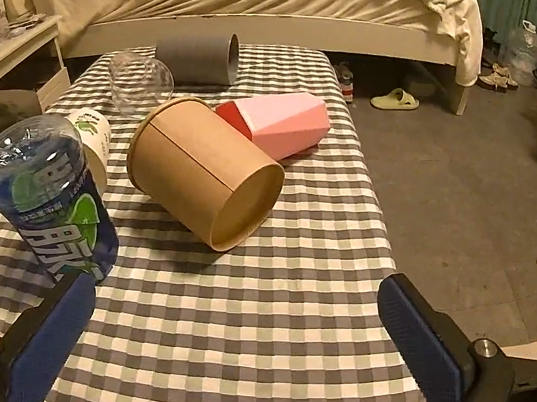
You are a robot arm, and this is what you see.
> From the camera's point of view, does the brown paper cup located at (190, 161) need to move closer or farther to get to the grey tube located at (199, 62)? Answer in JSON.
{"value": "farther"}
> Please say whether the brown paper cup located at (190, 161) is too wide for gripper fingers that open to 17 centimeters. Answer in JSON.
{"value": false}
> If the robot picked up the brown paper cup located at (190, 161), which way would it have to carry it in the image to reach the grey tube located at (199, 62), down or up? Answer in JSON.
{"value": "up"}
